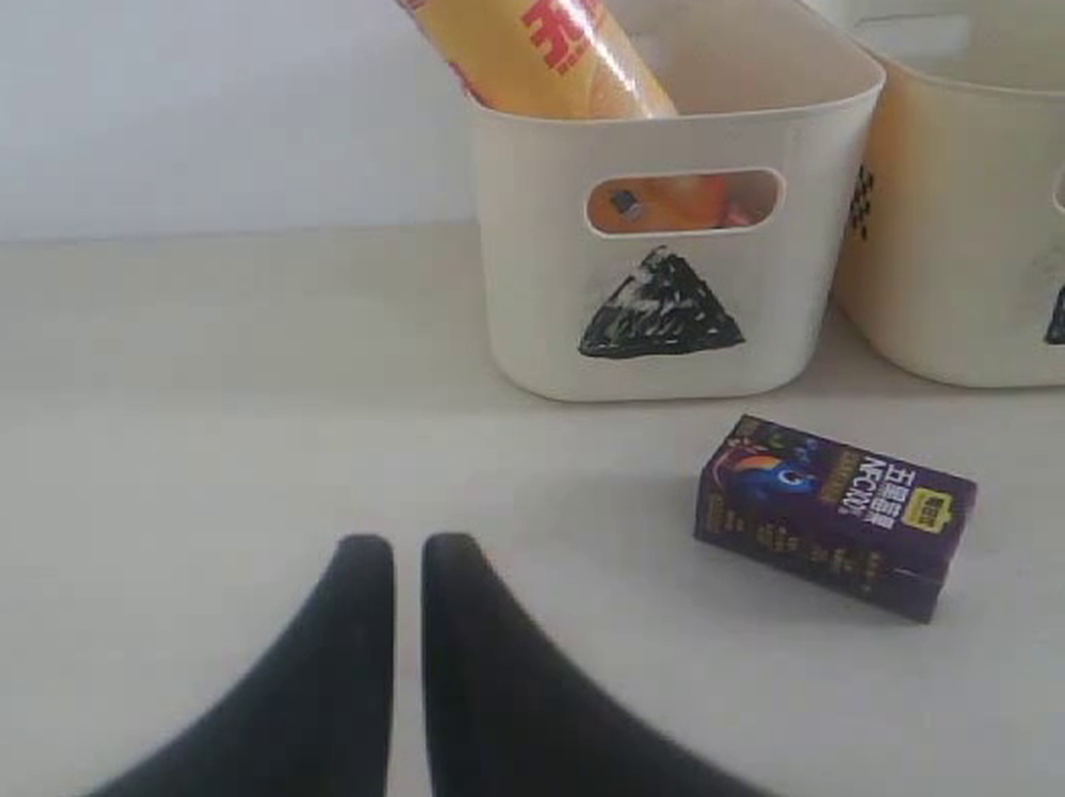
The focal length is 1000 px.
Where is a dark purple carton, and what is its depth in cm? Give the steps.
Position in the image: (836, 514)
Edges: (804, 579), (853, 448)
Apparent size = √((853 - 804)² + (579 - 448)²) = 140 px
Actual size ≈ 5.5 cm
Depth = focal length × actual size / apparent size = 1000 × 5.5 / 140 = 39.3 cm
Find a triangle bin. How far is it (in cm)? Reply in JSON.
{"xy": [538, 238], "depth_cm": 43.7}
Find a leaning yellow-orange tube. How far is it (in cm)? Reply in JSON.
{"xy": [528, 25], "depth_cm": 42.1}
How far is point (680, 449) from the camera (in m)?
0.45
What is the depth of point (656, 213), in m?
0.46
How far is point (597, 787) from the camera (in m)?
0.06
